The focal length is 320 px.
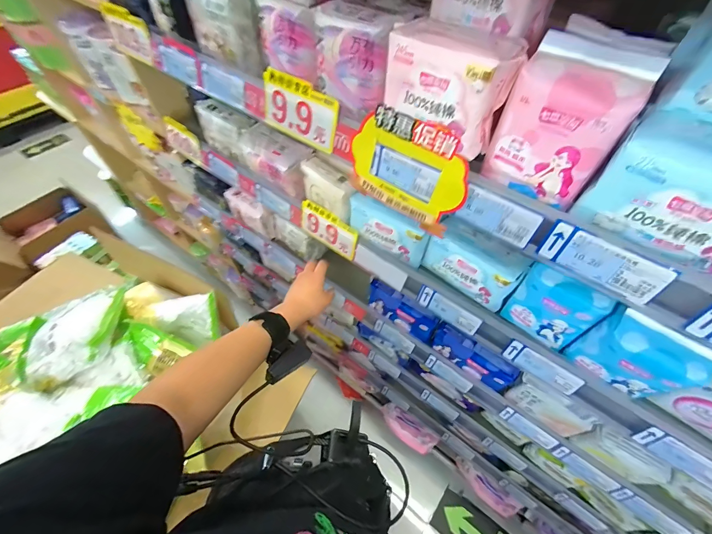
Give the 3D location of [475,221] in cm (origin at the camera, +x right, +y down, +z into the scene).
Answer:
(12.3, -4.6, 32.8)

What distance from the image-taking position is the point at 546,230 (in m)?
0.291

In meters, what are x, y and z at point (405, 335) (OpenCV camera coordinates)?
(0.102, 0.141, 0.651)

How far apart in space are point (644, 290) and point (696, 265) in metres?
0.037

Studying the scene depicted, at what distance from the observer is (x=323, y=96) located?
362 millimetres

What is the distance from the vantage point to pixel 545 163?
0.267 m

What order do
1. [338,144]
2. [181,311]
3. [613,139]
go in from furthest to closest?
[181,311], [338,144], [613,139]

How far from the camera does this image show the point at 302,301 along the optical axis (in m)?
0.537

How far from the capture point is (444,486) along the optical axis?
119.5 centimetres

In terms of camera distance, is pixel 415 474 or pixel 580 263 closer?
pixel 580 263

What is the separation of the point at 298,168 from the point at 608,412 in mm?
556

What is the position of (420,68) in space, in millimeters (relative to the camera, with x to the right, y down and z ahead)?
(54, -167, 267)

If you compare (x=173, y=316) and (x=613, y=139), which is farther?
(x=173, y=316)

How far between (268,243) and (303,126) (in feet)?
1.447

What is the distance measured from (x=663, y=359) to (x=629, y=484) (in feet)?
1.137

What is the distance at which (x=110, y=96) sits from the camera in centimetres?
89.4

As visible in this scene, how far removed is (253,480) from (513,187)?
17.55 inches

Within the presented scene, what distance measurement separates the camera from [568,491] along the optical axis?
26.83 inches

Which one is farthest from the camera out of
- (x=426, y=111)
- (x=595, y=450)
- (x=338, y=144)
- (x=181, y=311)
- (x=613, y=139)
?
(x=181, y=311)

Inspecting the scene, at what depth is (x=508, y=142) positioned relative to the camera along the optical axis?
276 millimetres

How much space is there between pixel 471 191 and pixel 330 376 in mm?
1173

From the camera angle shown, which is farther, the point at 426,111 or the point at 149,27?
the point at 149,27

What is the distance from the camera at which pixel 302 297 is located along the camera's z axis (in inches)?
21.31
